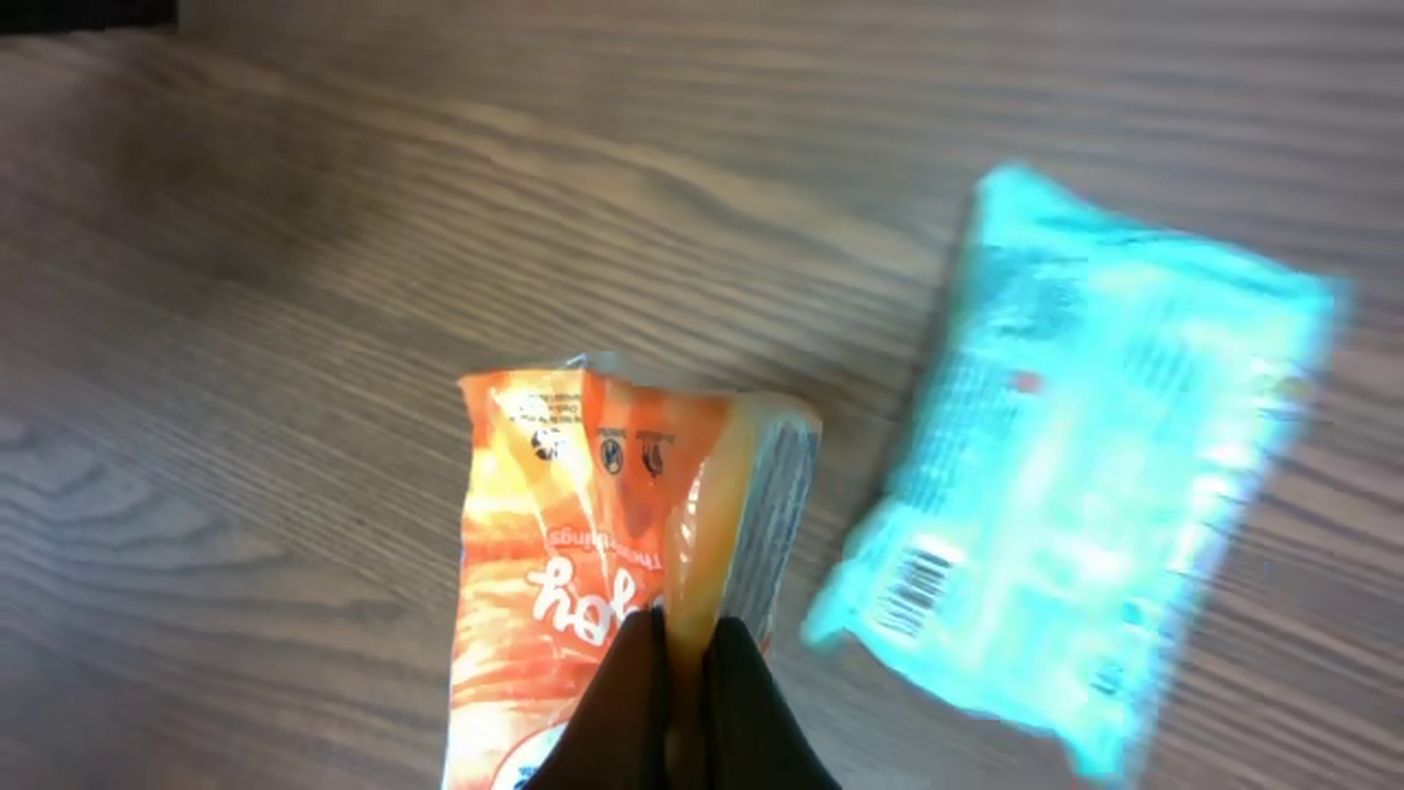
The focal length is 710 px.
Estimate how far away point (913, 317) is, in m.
0.195
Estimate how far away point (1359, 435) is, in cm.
16.8
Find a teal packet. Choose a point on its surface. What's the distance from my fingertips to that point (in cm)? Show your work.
Where the fingertips would meet: at (694, 653), depth ≈ 9.5 cm
Teal packet: at (1113, 398), depth ≈ 16.1 cm
Ahead = object depth − fingertip depth = 16.1 − 9.5 = 6.6 cm
Right of the fingertips ≈ 9.5 cm
Down from the fingertips ≈ -3.3 cm
Distance = √(ahead² + right² + down²) = √(6.6² + 9.5² + (-3.3)²) = 12.0 cm
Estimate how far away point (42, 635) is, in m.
0.283
